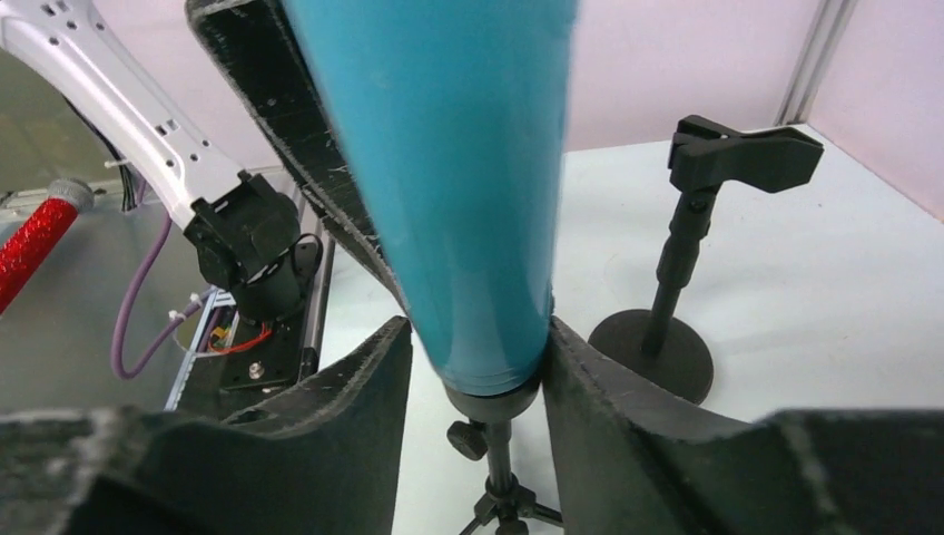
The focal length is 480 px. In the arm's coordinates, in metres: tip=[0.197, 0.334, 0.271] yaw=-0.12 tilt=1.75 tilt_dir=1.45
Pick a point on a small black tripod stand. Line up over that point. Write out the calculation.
Small black tripod stand: at (509, 504)
Where the gripper would land: below the picture
Error right in the picture ≈ 0.012 m
Error up in the picture ≈ 0.037 m
Picture right, in the arm's axes = (cos(yaw), sin(yaw)) = (cos(-0.12), sin(-0.12)) = (0.993, -0.120)
Picture up, in the arm's axes = (-sin(yaw), cos(yaw)) = (0.120, 0.993)
Move = error right * picture right + error up * picture up = 0.012 * (0.993, -0.120) + 0.037 * (0.120, 0.993) = (0.016, 0.035) m
Target = tip + move = (0.197, 0.334) + (0.016, 0.035) = (0.213, 0.369) m
Length of the move = sqrt(0.016^2 + 0.035^2) = 0.038 m
Already lined up (within 0.02 m)? 0.038 >= 0.02, so no
